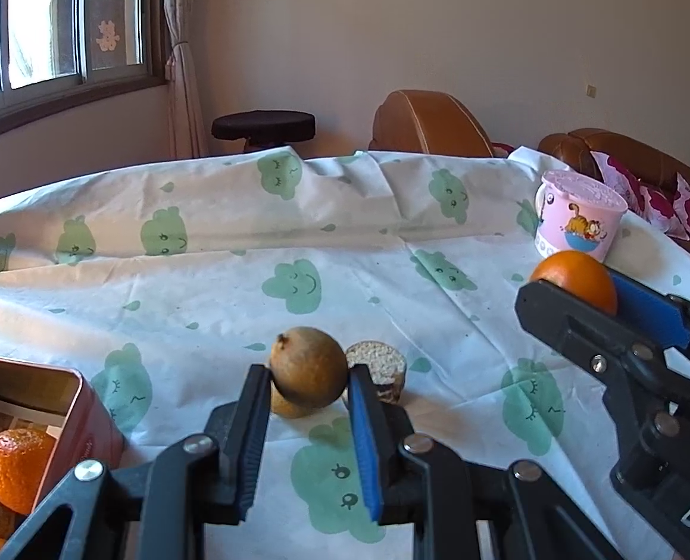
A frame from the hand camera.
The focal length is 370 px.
Depth of the point at (x=87, y=31) from the viewer?
107 centimetres.

Next: depth of the point at (x=255, y=204) minus depth of the point at (x=446, y=364).
11 centimetres.

What distance is the point at (x=53, y=475) from the camera at?
8 centimetres.

Who's farther from the camera here, the point at (x=222, y=468) or the point at (x=288, y=437)?
The point at (x=288, y=437).

Is it more than 420 centimetres from the camera to the point at (x=355, y=5)?
No.

